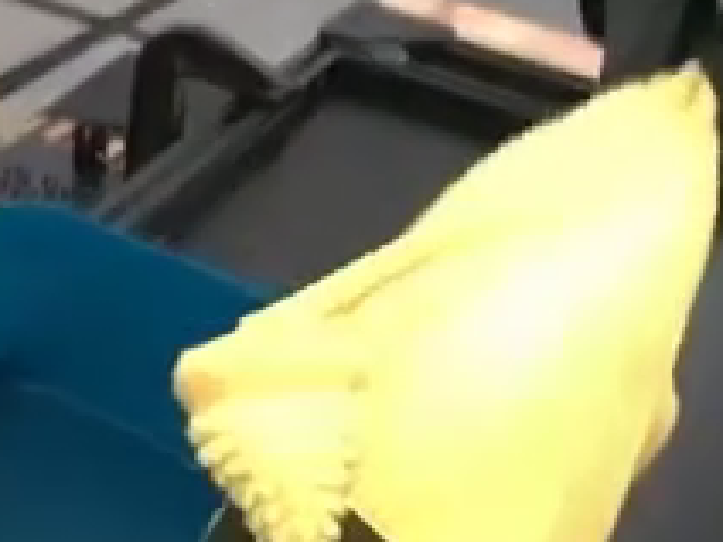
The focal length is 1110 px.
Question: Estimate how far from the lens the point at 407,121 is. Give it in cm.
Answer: 58.3cm

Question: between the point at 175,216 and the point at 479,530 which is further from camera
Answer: the point at 175,216

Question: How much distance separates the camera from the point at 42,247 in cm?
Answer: 33.6cm

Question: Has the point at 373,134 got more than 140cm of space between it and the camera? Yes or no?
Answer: no

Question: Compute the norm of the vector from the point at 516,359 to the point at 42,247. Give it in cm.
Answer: 24.5cm

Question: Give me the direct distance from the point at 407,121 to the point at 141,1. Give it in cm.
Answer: 247.8cm

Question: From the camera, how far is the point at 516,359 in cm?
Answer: 12.1cm

